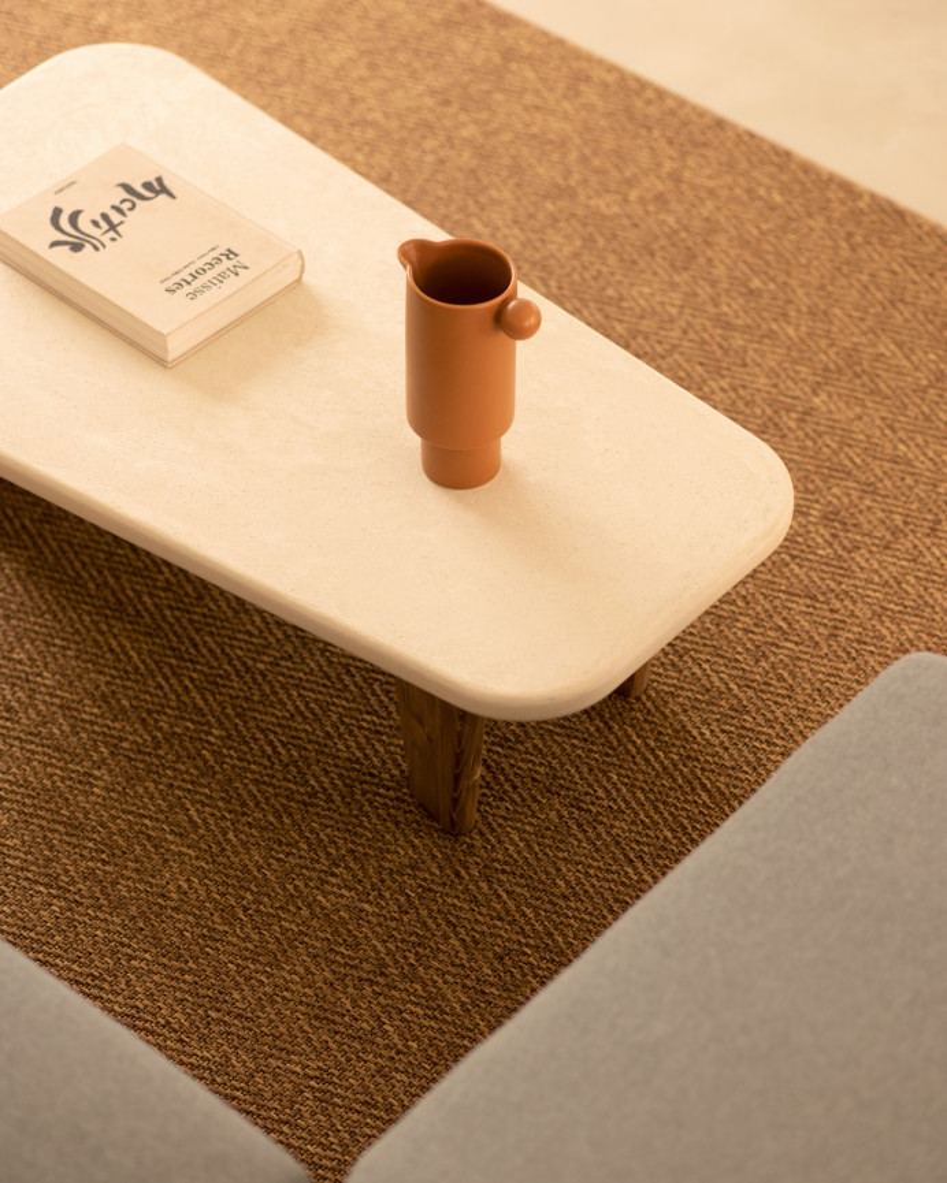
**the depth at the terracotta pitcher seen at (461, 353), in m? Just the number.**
1.73

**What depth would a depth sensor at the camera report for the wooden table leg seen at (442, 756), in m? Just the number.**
1.95

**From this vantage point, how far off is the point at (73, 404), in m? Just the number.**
1.91

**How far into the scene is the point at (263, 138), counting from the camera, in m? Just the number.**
2.15

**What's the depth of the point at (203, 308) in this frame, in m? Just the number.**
1.94

